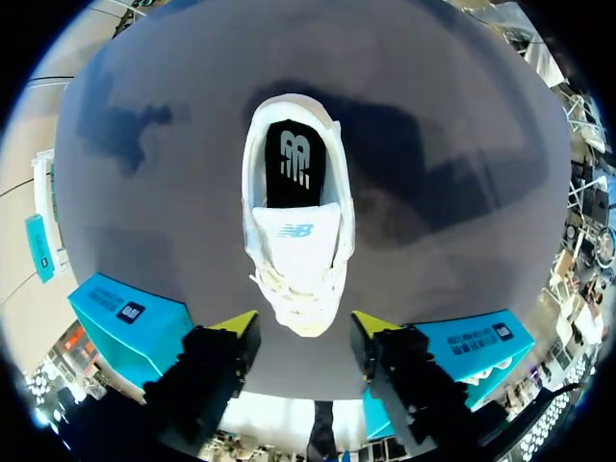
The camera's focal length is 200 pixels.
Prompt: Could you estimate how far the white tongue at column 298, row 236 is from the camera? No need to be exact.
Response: 156 millimeters

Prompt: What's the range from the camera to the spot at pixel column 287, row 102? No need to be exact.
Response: 107 millimeters

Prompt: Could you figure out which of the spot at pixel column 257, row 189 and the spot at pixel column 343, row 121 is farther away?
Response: the spot at pixel column 343, row 121

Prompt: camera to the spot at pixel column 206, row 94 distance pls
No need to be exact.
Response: 201 millimeters

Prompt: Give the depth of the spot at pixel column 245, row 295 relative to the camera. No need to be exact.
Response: 306 millimeters

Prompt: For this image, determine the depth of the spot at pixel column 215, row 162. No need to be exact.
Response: 235 millimeters

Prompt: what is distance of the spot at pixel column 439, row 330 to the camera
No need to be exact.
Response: 291 millimeters

